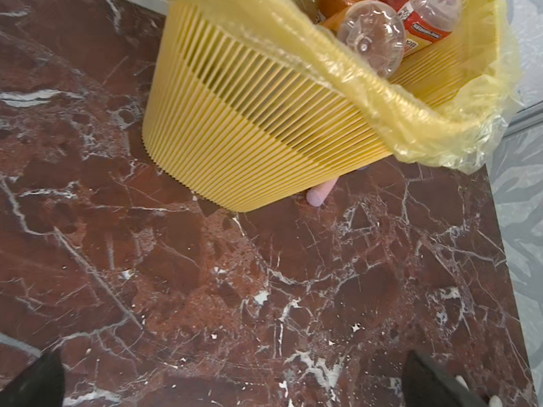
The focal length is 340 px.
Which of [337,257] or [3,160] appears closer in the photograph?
[3,160]

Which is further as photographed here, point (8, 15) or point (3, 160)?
point (8, 15)

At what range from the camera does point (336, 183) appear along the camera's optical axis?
57.9 centimetres

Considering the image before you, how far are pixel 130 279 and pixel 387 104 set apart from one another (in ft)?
1.046

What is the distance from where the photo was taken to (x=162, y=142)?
0.374 metres

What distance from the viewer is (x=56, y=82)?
1.269 feet

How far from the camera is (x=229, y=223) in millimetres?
461

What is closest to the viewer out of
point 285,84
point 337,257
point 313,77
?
point 313,77

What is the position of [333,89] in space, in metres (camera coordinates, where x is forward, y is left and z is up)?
(0.204, -0.035, 0.063)

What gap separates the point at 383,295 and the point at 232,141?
1.263ft

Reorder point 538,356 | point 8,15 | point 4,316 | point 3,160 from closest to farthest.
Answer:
point 4,316 < point 3,160 < point 8,15 < point 538,356

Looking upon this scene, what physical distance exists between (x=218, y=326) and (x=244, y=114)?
26.0cm

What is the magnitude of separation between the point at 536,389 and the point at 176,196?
29.87 inches

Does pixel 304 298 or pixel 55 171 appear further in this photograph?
pixel 304 298

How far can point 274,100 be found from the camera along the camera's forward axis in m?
0.241

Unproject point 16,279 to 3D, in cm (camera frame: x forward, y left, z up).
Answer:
(32.4, 25.7, -7.1)

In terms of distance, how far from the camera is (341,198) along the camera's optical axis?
0.576 m

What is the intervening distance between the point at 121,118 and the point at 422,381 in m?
0.424

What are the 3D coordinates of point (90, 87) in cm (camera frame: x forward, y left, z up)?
(40.7, 23.3, 13.9)

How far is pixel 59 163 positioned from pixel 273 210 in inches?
11.16

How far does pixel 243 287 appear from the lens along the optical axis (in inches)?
17.72

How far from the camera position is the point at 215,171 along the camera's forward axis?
0.368 m

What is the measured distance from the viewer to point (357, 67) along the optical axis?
18.6cm
